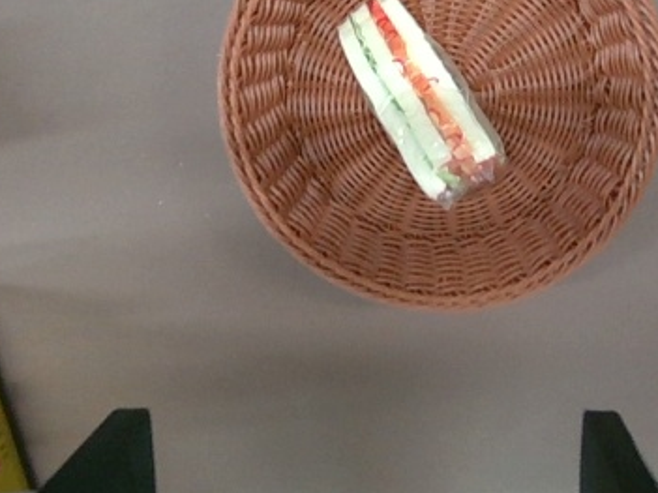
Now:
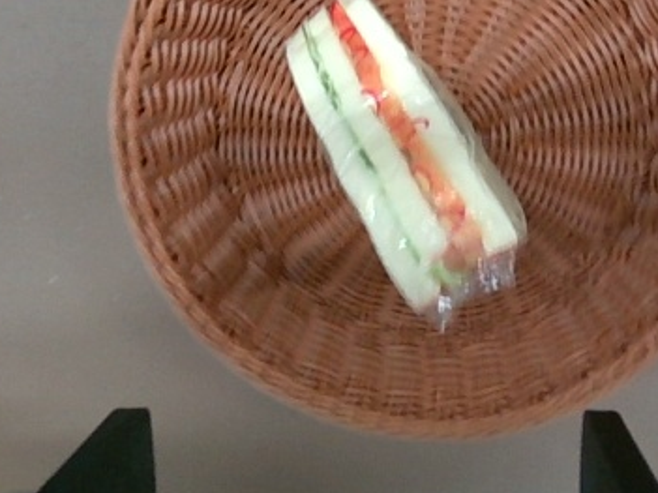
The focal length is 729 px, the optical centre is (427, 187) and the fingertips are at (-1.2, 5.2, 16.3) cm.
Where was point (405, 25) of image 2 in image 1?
[421, 15]
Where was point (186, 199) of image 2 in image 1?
[266, 138]
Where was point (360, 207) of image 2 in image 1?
[394, 134]
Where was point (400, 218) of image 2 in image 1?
[419, 141]
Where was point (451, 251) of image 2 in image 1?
[452, 161]
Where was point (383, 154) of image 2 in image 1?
[407, 101]
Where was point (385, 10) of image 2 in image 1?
[407, 5]
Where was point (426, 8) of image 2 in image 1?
[436, 3]
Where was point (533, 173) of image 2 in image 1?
[511, 121]
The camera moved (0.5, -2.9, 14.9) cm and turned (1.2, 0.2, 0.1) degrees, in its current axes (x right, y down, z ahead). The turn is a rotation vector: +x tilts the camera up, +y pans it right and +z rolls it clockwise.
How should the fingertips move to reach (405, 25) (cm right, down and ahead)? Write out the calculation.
Same point in image 1: (421, 15)
Lens distortion: small, but the shift is too small to rely on once the turn is undone
Depth ≈ 35.0 cm
Right of the camera = (x − centre x) × depth / focal length = (405 − 427) × 35.0 / 729 = -1.1 cm
Down from the camera = (y − centre y) × depth / focal length = (25 − 187) × 35.0 / 729 = -7.8 cm
From the fingertips = (right, down, depth) − fingertips = (-1.1, -7.8, 35.0) − (-1.2, 5.2, 16.3) = (0.1, -13.0, 18.7) cm
Would closing now pinch that exact spot? no
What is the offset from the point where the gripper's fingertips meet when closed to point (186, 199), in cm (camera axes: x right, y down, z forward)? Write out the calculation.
Same point in image 1: (266, 138)
Lens distortion: small
Without the rotation = (266, 138) rotated by (-1.2, -0.2, -0.1) degrees = (263, 154)
Disparity in x = 263 − 186 = 77 px
Pixels from centre = 263 − 427 = -164 px
Depth = (focal length × move right − pixels from centre × move ahead) / disparity = (729 × 0.5 − (-164) × 14.9) / 77 = (364.5 − (-2443.6)) / 77 = 2808.1 / 77 = 36.5 cm
Right of the camera = (x − centre x) × depth / focal length = (186 − 427) × 36.5 / 729 = -12.1 cm
Down from the camera = (y − centre y) × depth / focal length = (199 − 187) × 36.5 / 729 = 0.6 cm
From the fingertips = (right, down, depth) − fingertips = (-12.1, 0.6, 36.5) − (-1.2, 5.2, 16.3) = (-10.9, -4.6, 20.2) cm
Would closing now pinch that exact spot? no
